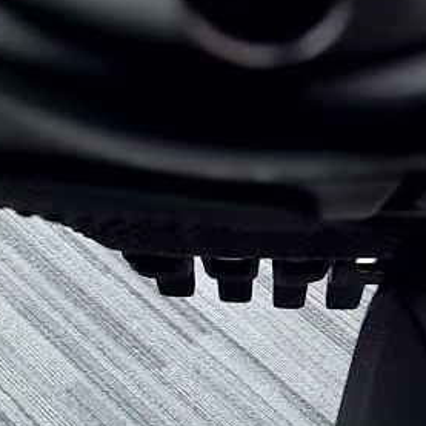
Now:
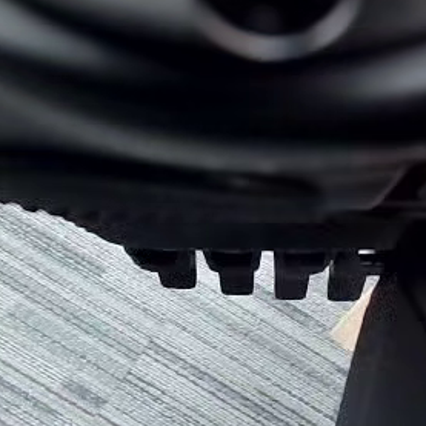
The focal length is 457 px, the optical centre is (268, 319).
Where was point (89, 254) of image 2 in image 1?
[155, 348]
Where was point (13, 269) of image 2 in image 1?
[82, 349]
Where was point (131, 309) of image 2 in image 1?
[182, 406]
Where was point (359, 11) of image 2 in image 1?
on the gripper
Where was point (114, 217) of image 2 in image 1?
on the gripper
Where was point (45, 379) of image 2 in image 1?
out of view
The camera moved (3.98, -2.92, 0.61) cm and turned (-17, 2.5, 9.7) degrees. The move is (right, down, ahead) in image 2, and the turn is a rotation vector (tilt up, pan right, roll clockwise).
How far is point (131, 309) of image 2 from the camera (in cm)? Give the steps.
Match in image 1: (182, 406)
Lens distortion: small
Corrected for the turn = (182, 406) rotated by (17, -2.5, -9.7) degrees = (167, 285)
Disparity in x = 167 - 131 = 36 px
Pixels from centre = 167 - 268 = -101 px
Depth = (focal length * move right - pixels from centre * move ahead) / disparity = (457 * 3.98 - (-101) * 0.61) / 36 = (1818.86 - (-61.61)) / 36 = 1880.47 / 36 = 52.2 cm
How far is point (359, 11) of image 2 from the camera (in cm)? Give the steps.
Match in image 1: it moves with the camera, so can't triangulate
Depth by eye ~ 4.2 cm
